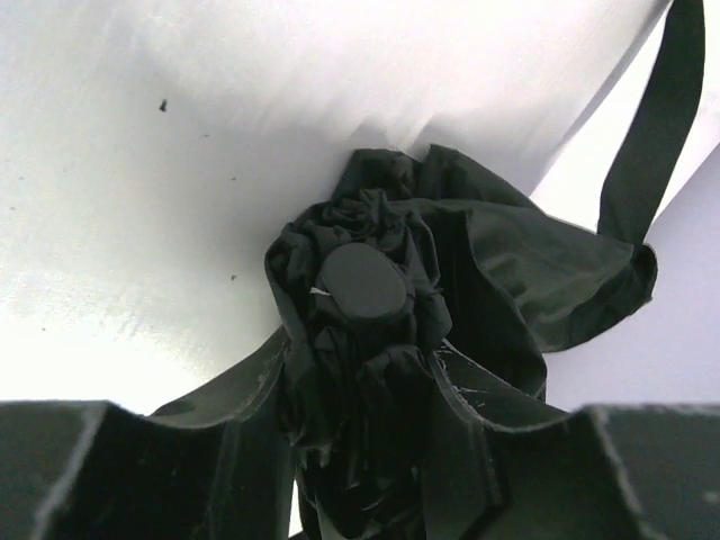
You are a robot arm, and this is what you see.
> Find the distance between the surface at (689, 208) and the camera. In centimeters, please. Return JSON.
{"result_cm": 70.3}
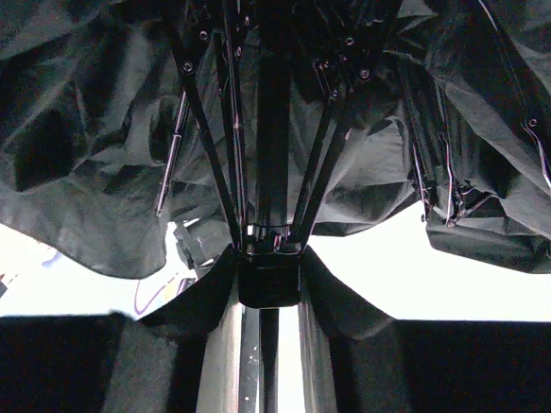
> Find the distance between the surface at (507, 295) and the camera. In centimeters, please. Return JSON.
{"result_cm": 51.1}
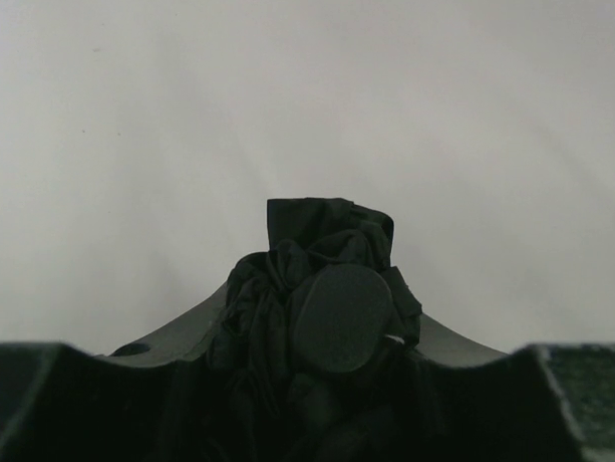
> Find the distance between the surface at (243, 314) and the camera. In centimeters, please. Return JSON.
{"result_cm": 9.3}
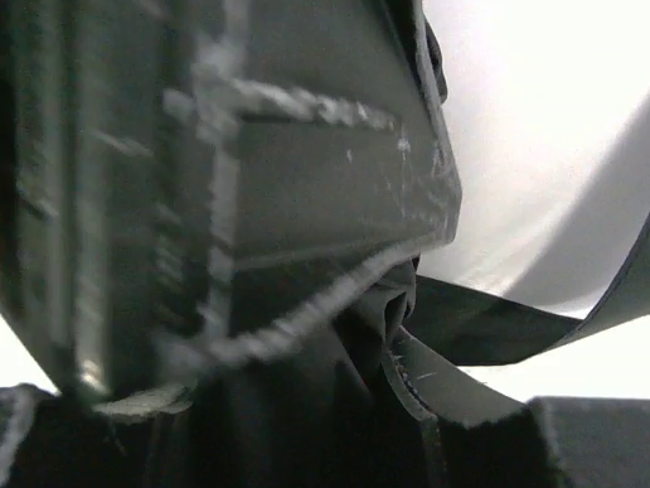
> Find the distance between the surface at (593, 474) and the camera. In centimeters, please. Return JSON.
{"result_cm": 3.6}
